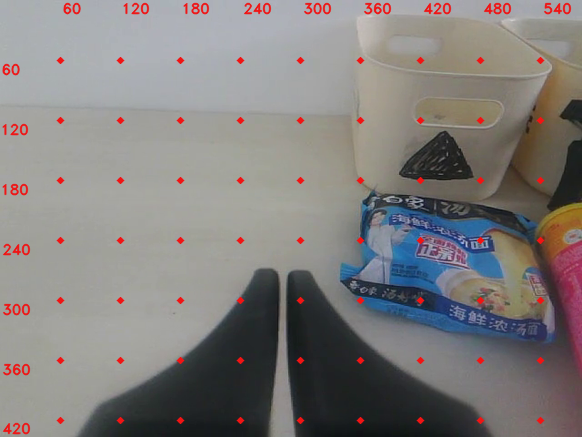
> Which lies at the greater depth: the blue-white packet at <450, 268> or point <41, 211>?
point <41, 211>
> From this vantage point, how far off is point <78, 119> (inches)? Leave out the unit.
25.5
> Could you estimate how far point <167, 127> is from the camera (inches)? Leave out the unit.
24.9
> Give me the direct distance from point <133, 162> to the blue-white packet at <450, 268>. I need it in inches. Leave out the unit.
15.5
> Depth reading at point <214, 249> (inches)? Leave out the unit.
16.5
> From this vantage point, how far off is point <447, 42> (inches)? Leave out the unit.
24.1
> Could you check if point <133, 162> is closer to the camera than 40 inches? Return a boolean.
true
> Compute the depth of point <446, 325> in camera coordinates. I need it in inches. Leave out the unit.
12.6
